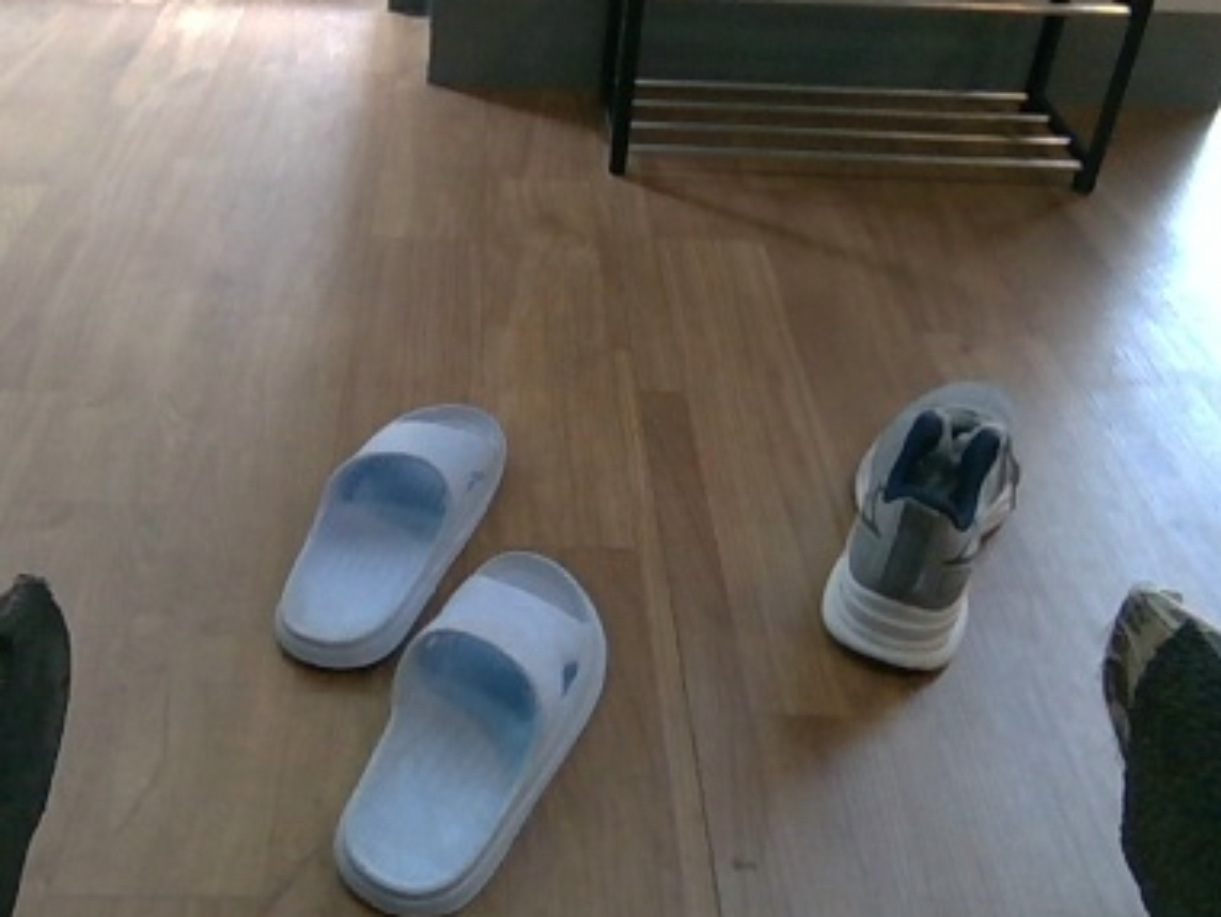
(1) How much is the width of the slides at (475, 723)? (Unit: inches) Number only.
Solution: 3.8
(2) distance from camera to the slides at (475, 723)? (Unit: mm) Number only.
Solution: 673
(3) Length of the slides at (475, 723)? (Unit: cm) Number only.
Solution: 21.2
